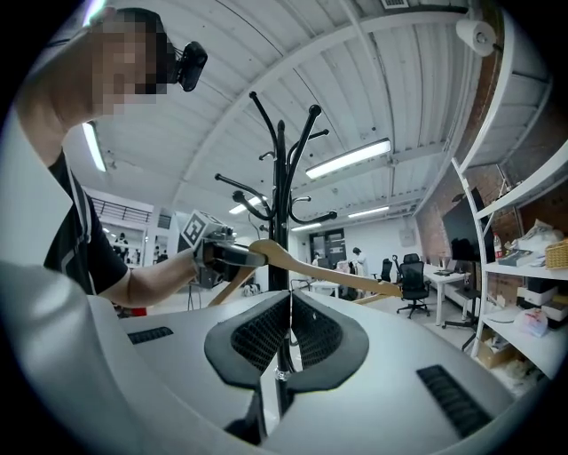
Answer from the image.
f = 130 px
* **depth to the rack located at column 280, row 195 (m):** 0.31
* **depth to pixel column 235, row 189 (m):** 2.93
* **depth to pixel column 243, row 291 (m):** 4.59
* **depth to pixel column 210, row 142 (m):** 1.37
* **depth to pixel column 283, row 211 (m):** 0.31
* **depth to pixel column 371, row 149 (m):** 1.36
